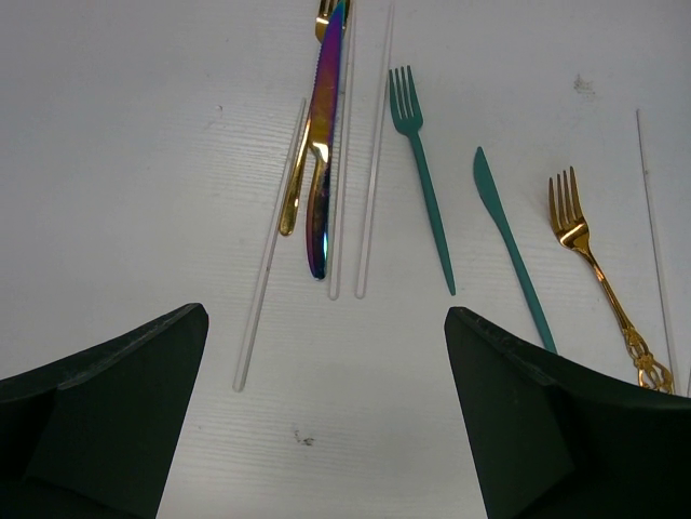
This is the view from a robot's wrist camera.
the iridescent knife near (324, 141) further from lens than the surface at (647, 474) yes
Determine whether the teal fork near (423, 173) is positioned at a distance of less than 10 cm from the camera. no
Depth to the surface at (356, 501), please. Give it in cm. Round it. approx. 33 cm
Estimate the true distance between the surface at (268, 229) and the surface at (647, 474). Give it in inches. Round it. approx. 11 in
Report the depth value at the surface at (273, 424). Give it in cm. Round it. approx. 33 cm
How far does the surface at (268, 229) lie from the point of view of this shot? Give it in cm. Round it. approx. 33 cm
